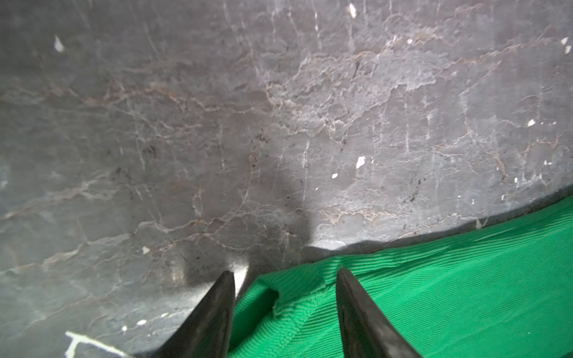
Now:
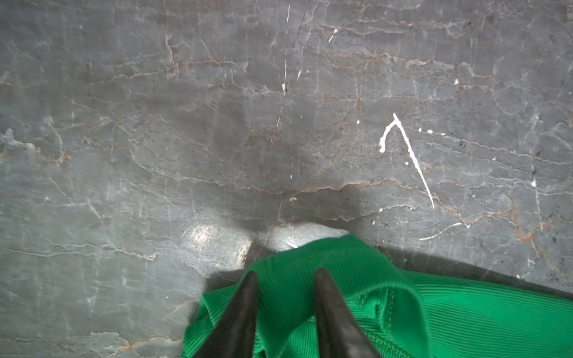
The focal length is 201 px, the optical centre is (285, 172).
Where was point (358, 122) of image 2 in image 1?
out of view
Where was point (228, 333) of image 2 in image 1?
on the gripper
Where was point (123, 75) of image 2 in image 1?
out of view
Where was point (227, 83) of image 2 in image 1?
out of view
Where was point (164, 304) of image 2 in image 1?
out of view
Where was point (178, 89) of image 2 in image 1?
out of view
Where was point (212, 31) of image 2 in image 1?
out of view
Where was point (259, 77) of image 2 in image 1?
out of view
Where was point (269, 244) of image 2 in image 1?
out of view
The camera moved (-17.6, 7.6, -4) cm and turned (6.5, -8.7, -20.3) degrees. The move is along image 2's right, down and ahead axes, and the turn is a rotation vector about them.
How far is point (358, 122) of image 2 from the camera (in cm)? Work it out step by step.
Match in image 1: out of view, so can't triangulate
Estimated depth ≈ 13.4 cm
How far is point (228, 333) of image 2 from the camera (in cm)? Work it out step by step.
Match in image 1: it moves with the camera, so can't triangulate
Estimated depth ≈ 5.7 cm
